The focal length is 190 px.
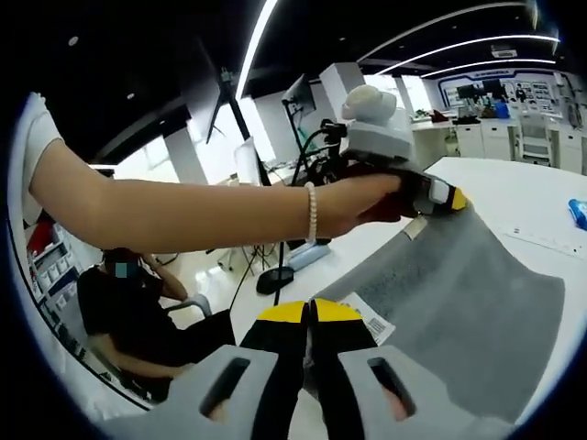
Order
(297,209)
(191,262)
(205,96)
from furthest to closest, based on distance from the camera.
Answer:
(191,262) > (205,96) > (297,209)

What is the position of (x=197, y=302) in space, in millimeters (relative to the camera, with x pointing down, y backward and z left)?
(362, -654, 438)

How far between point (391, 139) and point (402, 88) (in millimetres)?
6758

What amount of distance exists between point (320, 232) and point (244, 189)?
0.077 m

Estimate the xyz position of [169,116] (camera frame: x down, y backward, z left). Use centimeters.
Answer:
(-213.0, -309.0, 294.4)

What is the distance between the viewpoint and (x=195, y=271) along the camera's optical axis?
252.9 centimetres

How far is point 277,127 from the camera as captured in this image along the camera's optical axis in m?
4.430

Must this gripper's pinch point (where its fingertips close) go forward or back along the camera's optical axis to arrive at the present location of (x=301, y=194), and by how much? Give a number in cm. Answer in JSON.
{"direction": "forward", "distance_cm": 3.9}

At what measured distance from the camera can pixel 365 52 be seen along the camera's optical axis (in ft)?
10.346

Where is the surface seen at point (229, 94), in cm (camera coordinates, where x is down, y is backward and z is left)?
(-49.0, -64.6, 30.5)

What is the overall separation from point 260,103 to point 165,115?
2.348 metres

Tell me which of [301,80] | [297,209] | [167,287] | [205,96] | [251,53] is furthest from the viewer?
[251,53]

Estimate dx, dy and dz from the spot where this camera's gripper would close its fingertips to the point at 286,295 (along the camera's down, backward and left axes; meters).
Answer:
(0.127, -0.279, 0.050)

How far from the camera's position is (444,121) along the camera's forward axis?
97.35 inches

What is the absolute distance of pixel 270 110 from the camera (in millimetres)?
4302

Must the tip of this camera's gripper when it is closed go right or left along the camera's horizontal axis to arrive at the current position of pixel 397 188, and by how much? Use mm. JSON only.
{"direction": "right", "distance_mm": 79}

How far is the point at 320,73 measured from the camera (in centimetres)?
393.8

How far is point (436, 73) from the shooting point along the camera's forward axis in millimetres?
4186

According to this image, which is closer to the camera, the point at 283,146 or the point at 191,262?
the point at 191,262

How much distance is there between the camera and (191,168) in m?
3.937

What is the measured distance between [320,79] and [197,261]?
486.0cm

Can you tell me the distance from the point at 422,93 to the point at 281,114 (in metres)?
4.939

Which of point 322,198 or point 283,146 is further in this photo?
point 283,146

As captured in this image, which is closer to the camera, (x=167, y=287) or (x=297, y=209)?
(x=297, y=209)

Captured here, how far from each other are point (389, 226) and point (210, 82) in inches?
25.82

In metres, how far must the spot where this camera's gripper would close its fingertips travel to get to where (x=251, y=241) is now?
0.076

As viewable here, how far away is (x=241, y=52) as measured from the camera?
7.230 feet
